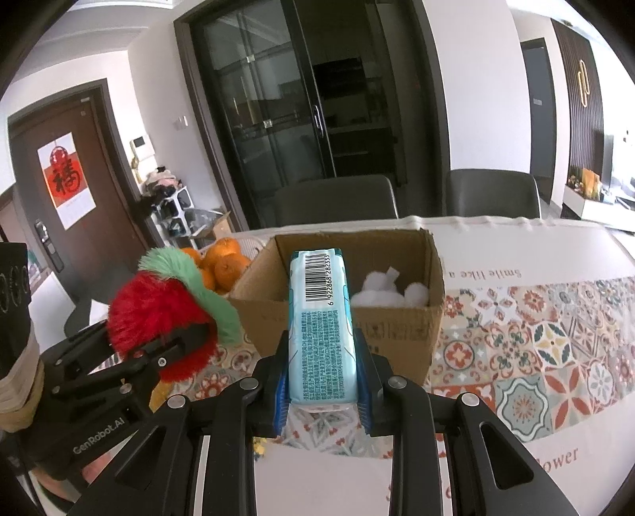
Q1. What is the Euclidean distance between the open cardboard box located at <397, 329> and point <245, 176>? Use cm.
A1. 174.0 centimeters

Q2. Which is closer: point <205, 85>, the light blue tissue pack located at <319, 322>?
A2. the light blue tissue pack located at <319, 322>

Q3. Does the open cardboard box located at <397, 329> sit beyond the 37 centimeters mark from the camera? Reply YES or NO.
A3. NO

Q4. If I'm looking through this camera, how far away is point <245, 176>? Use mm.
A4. 1648 millimeters

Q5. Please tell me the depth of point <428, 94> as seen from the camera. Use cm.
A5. 107.8 centimeters

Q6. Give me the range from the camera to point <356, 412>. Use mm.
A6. 275 millimeters

